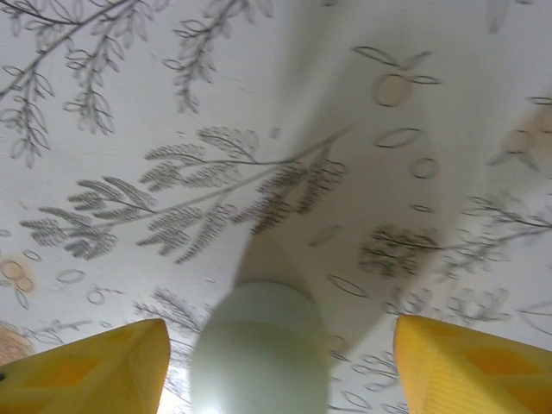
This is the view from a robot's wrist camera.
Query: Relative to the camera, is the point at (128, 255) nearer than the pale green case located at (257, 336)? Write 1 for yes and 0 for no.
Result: 0
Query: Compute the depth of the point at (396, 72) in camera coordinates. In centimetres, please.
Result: 8.3 centimetres or so.
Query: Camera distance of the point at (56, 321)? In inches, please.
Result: The depth is 5.0 inches.
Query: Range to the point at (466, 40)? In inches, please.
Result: I'd say 3.1 inches.
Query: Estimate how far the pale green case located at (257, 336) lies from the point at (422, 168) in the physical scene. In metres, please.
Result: About 0.061 metres, straight-line.
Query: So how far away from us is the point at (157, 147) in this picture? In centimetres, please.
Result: Depth: 9.8 centimetres.
